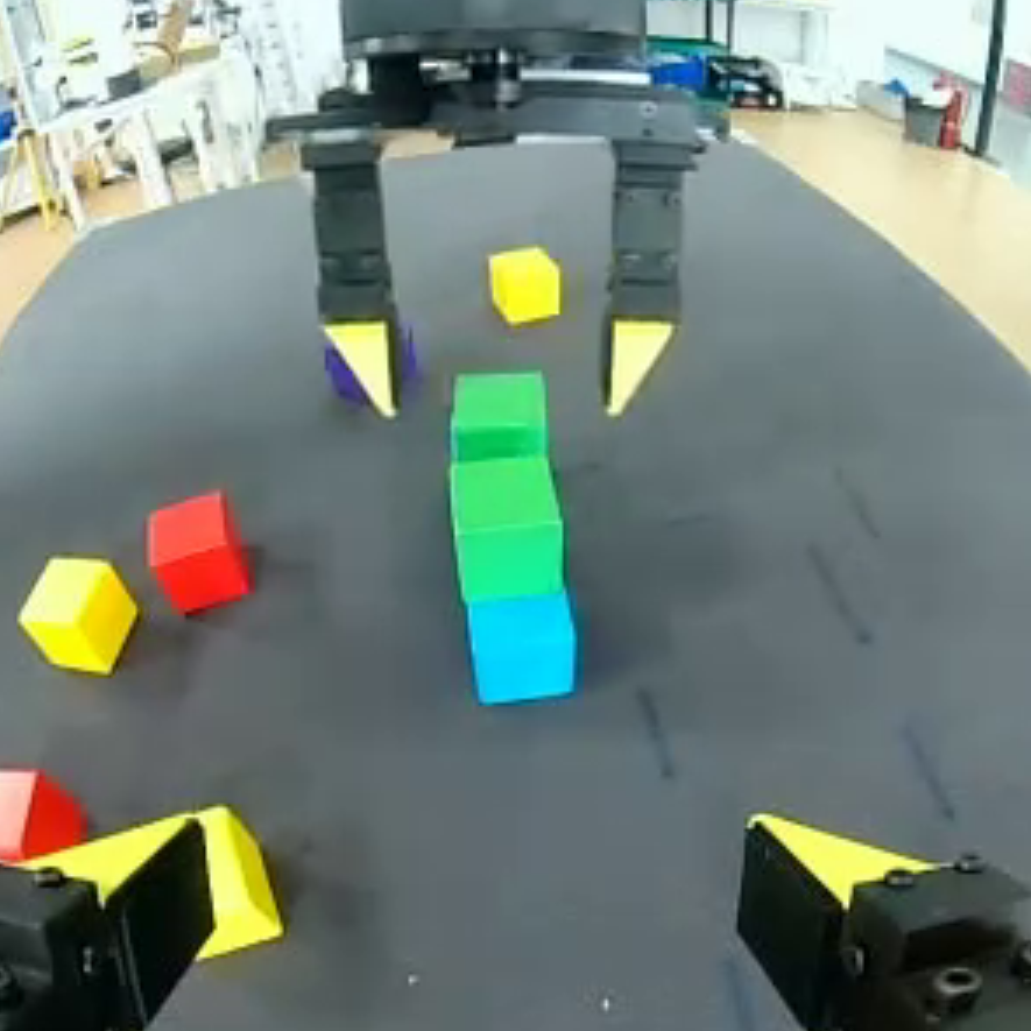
If the robot picked up the small red cube located at (x=193, y=557), it would carry it to the green cube located at (x=498, y=498) by moving it to the right in the frame.
In this photo, the way the green cube located at (x=498, y=498) must go, left or right, to reach the yellow cube located at (x=78, y=613) is left.
